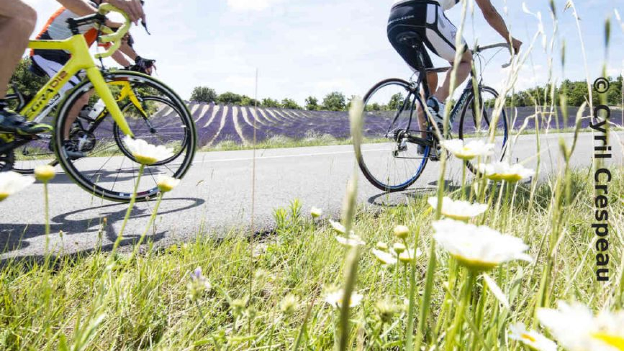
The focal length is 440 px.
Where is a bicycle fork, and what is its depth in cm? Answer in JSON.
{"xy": [109, 99], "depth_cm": 198.3}
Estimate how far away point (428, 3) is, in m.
2.591
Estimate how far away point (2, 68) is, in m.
1.738
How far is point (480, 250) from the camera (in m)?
0.814
